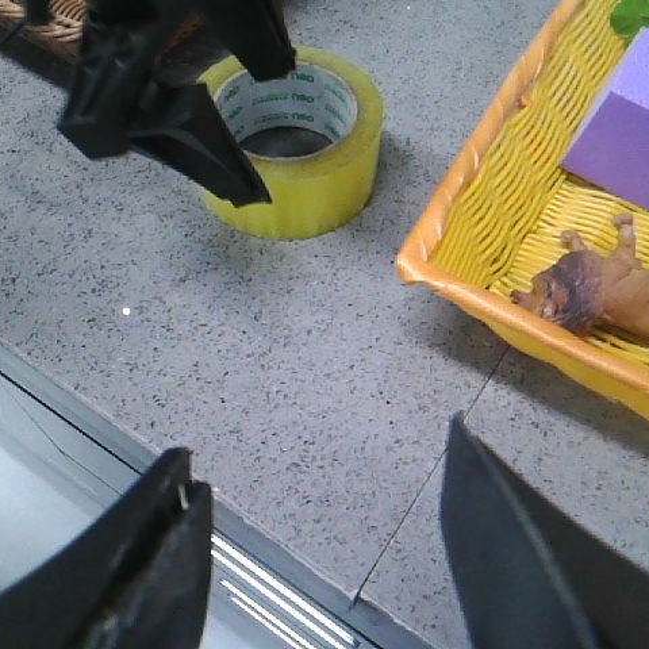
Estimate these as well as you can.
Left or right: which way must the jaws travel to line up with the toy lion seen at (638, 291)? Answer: right
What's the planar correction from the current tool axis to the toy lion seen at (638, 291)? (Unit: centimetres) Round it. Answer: right: 15 cm; down: 3 cm
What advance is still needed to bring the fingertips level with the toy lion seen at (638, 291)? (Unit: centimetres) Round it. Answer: around 20 cm
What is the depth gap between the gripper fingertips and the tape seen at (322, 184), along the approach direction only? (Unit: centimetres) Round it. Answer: around 25 cm
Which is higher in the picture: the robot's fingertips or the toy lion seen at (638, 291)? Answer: the toy lion seen at (638, 291)
